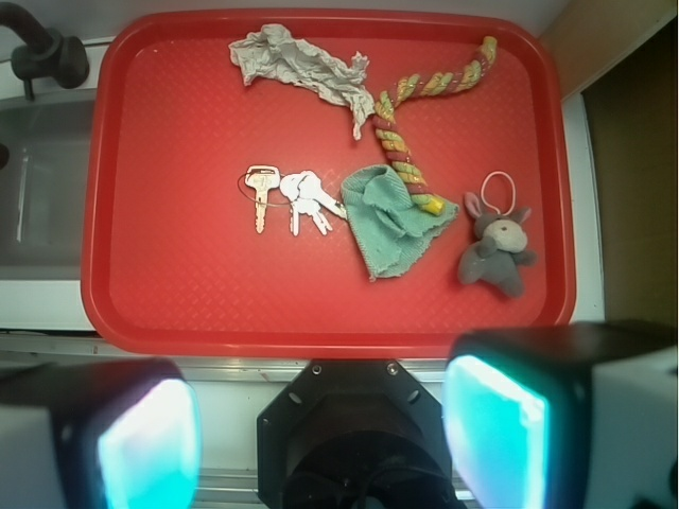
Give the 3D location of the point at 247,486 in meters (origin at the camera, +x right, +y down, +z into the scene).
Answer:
(-0.062, 0.189, 0.282)

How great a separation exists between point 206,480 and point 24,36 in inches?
15.76

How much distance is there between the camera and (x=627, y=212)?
276 mm

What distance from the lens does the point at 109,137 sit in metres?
0.30

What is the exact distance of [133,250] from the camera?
0.29m

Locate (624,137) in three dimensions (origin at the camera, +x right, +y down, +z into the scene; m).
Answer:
(0.258, -0.105, 0.274)

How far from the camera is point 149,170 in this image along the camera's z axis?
299 mm

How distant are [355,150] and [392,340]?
0.535ft

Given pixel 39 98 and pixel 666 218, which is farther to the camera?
pixel 39 98

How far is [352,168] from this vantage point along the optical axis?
0.30 m

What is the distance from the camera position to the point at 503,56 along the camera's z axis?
1.015ft

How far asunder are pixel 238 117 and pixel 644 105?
1.104 ft

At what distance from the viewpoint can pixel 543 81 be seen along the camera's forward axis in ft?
0.97

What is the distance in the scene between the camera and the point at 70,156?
307 millimetres

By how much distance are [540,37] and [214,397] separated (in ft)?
1.44
